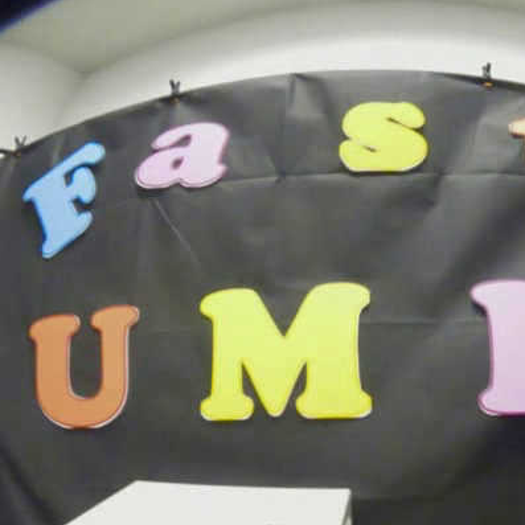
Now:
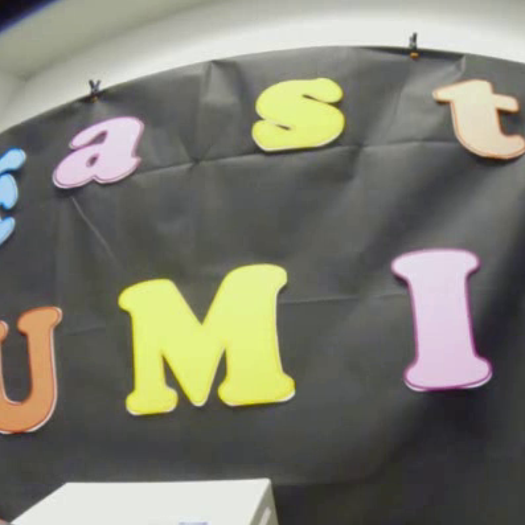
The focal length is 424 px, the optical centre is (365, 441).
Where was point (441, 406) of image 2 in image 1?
[510, 430]
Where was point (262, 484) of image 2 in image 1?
[344, 494]
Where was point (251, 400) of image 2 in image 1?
[329, 413]
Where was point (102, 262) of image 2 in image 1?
[184, 266]
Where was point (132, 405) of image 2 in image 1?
[207, 410]
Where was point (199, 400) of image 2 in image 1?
[275, 410]
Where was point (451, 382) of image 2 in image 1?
[522, 408]
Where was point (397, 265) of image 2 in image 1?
[476, 293]
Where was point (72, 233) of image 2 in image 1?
[153, 234]
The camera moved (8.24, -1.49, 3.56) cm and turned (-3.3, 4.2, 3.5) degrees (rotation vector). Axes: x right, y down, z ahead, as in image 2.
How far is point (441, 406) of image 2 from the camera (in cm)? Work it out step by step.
Same point in image 1: (510, 430)
Lens distortion: too large to triangulate
Depth by eye ~ 80.9 cm
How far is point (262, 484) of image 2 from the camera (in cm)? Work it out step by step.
Same point in image 1: (344, 494)
Lens distortion: too large to triangulate
Depth by eye ~ 70.1 cm
